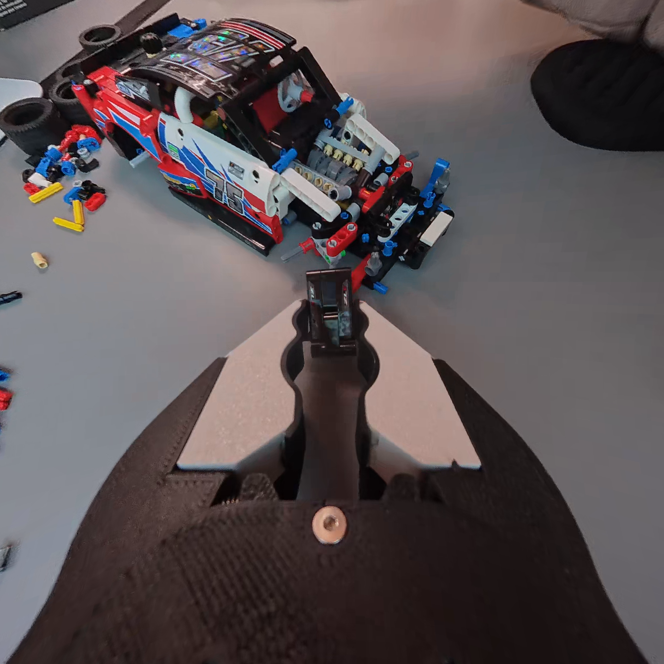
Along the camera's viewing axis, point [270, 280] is 7 inches out.
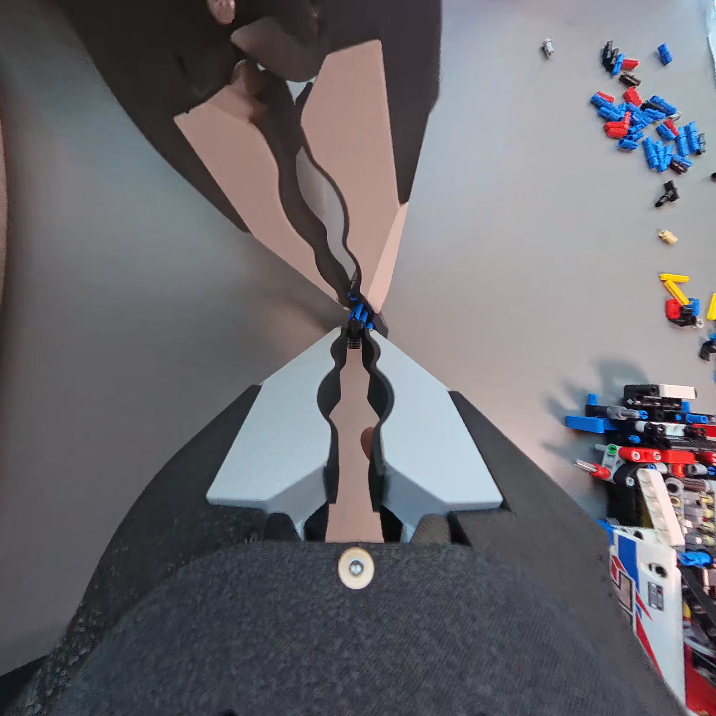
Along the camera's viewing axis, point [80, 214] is 6 inches out.
